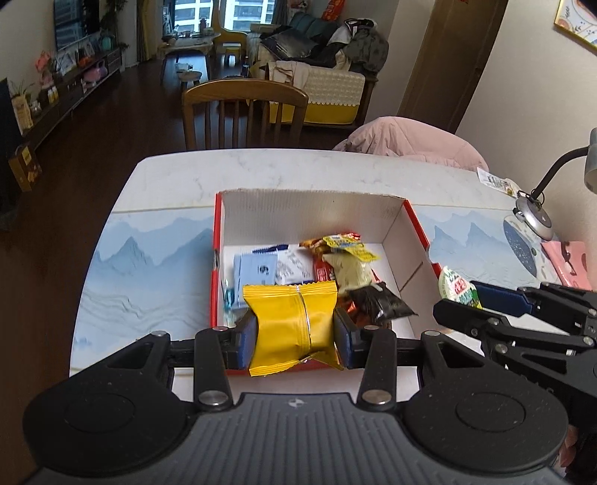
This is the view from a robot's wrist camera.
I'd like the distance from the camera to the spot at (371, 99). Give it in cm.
The spot at (371, 99) has a depth from the camera of 197 centimetres.
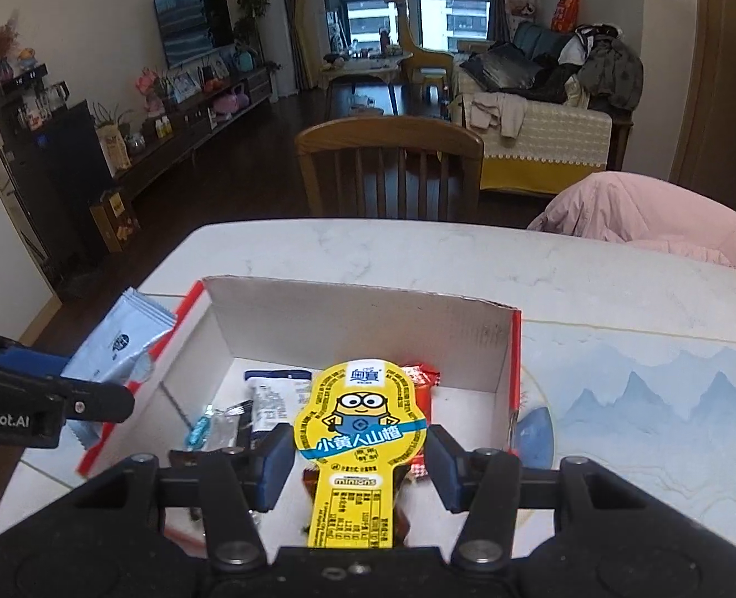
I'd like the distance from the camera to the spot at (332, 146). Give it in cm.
The spot at (332, 146) has a depth from the camera of 96 centimetres.
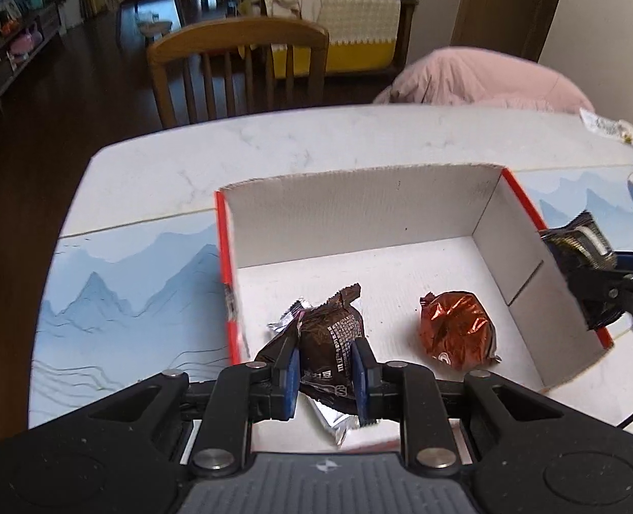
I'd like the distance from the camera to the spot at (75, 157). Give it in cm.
The spot at (75, 157) has a depth from the camera of 167 centimetres.
